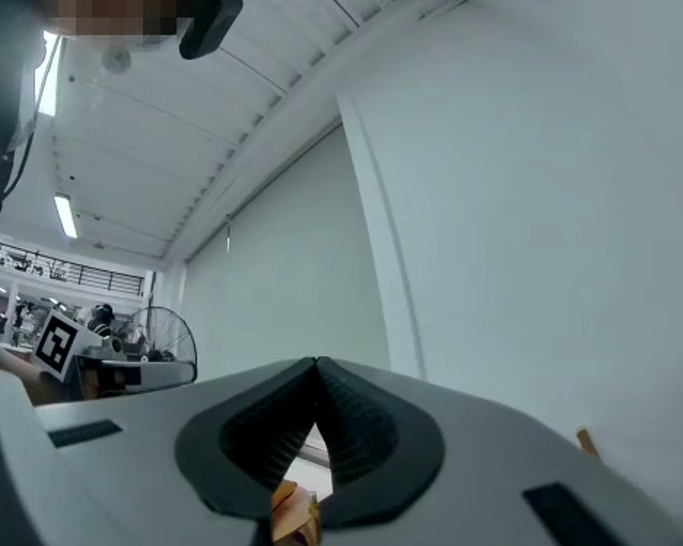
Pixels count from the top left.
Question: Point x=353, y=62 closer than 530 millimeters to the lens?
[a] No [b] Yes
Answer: a

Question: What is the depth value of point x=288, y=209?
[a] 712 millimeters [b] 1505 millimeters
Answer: b

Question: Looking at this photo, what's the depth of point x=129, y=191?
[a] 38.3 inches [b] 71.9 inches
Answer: b

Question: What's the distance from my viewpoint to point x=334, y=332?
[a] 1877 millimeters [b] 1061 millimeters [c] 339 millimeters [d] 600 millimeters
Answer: b

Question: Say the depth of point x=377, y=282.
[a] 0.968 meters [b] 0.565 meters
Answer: a

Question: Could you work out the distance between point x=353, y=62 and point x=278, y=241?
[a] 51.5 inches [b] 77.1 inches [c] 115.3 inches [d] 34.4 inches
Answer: a

